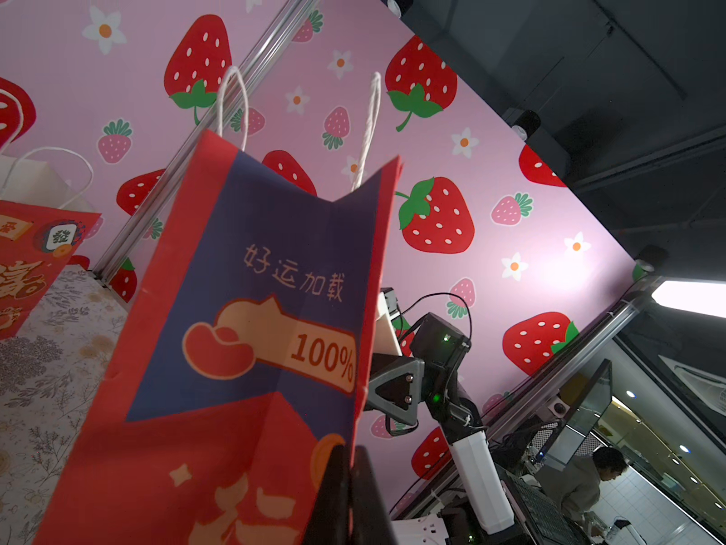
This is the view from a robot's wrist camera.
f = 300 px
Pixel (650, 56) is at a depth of 187cm.
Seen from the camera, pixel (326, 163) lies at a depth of 74cm.
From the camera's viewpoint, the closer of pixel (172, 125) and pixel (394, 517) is pixel (394, 517).
